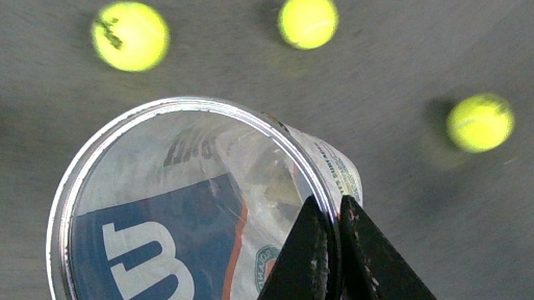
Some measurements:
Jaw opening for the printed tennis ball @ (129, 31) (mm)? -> 71 mm
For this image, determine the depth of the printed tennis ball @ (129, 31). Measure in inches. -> 15.4 in
